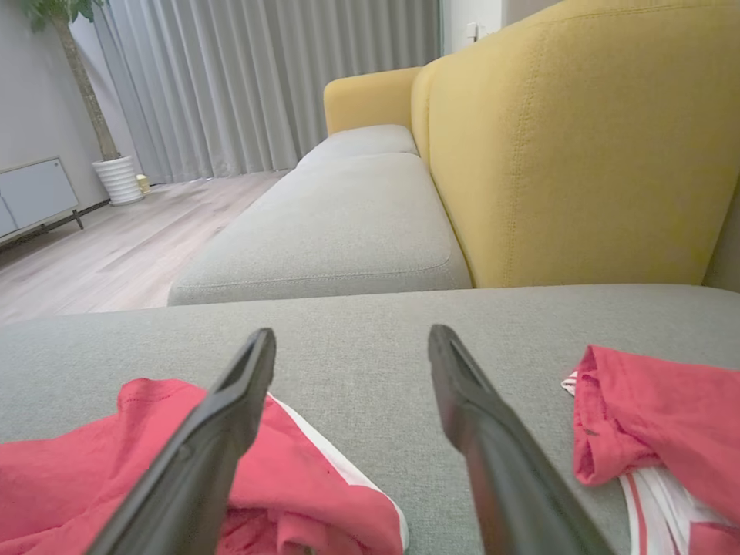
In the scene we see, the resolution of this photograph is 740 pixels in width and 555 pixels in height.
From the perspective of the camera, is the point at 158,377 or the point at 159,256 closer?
the point at 158,377

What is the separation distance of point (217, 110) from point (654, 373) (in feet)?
13.548

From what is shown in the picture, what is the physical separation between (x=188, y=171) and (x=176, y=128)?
0.416 meters

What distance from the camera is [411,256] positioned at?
66.9 cm

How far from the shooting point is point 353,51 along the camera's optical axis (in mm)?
3431

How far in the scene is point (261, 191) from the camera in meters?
3.012

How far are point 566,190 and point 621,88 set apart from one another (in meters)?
0.124

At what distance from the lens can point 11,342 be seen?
0.479m

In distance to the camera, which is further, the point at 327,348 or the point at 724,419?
the point at 327,348

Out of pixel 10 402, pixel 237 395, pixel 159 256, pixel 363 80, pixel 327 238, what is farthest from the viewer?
pixel 363 80

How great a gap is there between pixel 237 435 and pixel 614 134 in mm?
557

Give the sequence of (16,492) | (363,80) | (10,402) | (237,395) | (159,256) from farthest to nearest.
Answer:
(363,80) > (159,256) > (10,402) > (16,492) > (237,395)

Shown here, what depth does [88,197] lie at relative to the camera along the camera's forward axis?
3.103 m

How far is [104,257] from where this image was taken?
1.991 meters

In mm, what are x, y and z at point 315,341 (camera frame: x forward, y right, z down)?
(384, -56, 66)

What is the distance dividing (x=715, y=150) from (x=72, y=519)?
2.357 feet

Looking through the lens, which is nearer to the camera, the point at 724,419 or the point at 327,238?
the point at 724,419

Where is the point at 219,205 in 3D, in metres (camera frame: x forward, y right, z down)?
(2.744, -1.098, -0.524)

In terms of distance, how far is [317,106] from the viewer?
11.912 ft

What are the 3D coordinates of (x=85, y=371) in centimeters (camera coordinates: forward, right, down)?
(37.9, -30.5, 10.1)

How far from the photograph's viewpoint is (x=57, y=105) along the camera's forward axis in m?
2.889

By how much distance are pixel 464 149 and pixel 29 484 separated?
0.773 m

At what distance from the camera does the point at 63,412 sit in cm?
32.1
